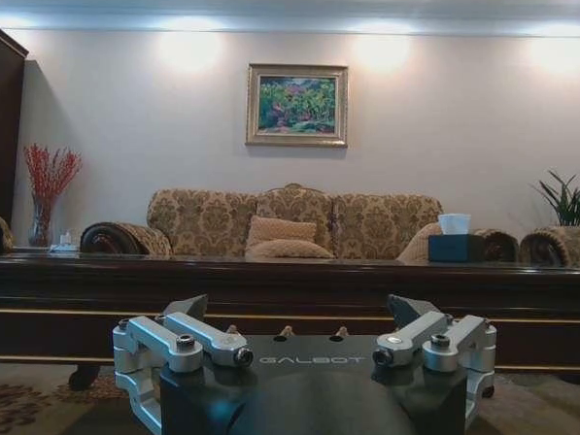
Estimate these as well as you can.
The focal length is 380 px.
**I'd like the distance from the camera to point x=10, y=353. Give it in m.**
0.738 m

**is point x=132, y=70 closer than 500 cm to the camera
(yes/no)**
Yes

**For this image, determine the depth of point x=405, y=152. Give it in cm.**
304.2 cm

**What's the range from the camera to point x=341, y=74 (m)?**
3.079 m

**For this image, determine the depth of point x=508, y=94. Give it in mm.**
3107 mm

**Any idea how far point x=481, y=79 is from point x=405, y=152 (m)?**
0.897 m

